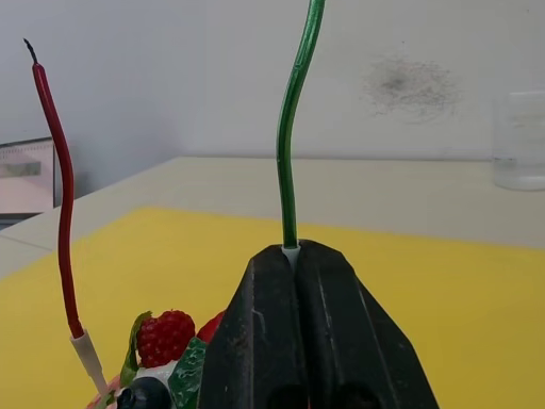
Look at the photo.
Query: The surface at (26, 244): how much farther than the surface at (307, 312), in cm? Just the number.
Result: 45.2
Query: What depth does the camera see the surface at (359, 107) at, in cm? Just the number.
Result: 62.4
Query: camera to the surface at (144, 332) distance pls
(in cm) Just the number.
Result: 11.6
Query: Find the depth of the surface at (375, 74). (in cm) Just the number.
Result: 59.5
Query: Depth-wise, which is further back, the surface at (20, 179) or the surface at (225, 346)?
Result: surface at (20, 179)
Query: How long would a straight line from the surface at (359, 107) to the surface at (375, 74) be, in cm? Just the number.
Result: 5.2
